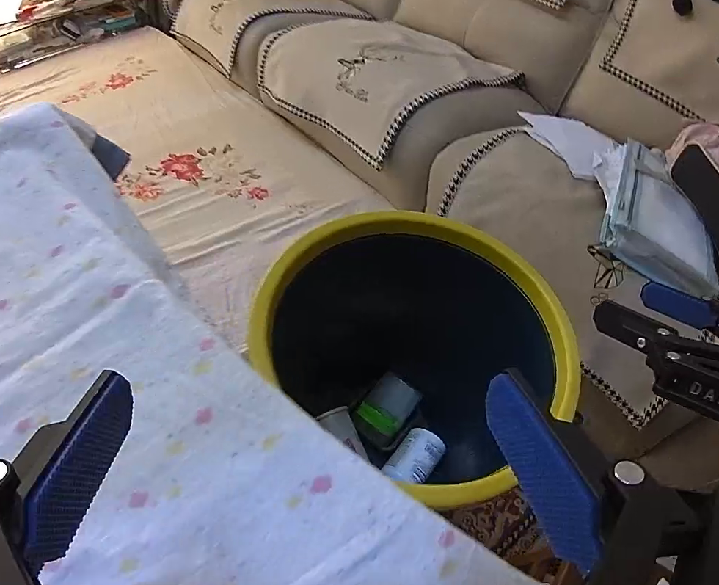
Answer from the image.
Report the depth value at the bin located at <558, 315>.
around 32.2 cm
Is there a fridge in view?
no
